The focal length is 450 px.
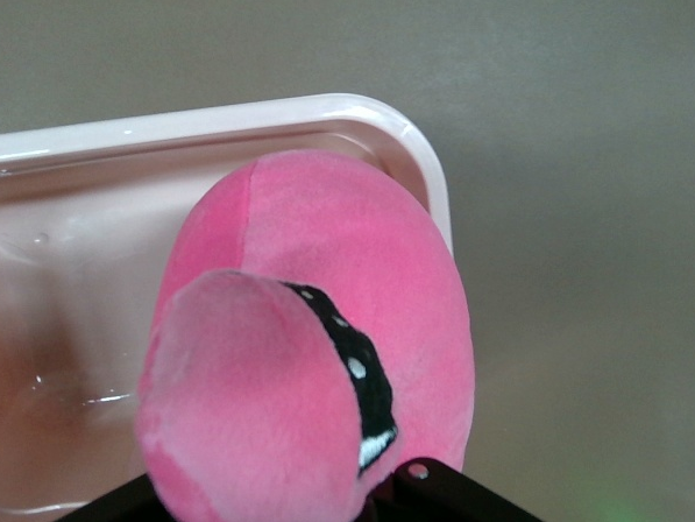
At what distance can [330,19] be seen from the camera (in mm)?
348

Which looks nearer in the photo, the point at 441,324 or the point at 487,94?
the point at 441,324

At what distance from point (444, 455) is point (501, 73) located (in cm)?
33.8

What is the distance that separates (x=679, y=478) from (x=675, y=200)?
0.321m

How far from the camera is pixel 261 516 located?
0.077 m

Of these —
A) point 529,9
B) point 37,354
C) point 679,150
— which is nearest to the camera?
point 37,354

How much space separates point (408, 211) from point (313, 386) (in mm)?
103

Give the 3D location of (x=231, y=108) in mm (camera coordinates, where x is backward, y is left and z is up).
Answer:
(-213, 56, 72)

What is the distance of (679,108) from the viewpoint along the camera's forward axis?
423 mm

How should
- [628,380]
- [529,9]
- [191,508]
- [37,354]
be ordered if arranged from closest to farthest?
[191,508] < [37,354] < [529,9] < [628,380]

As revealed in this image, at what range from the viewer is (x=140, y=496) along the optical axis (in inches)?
3.95

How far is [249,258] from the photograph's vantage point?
5.73 inches

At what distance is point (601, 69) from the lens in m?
0.400

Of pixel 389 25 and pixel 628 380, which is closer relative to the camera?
pixel 389 25

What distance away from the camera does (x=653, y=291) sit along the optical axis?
18.05 inches

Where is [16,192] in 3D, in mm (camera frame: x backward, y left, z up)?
(-322, 241, 50)

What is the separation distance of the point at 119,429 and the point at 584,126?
0.479m

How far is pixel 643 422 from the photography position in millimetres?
490

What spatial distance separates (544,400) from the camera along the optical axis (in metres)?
0.458

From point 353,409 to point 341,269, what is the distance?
0.198ft

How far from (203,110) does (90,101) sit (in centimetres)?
17.2

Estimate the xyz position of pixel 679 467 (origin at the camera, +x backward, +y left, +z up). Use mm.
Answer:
(-514, -377, -235)
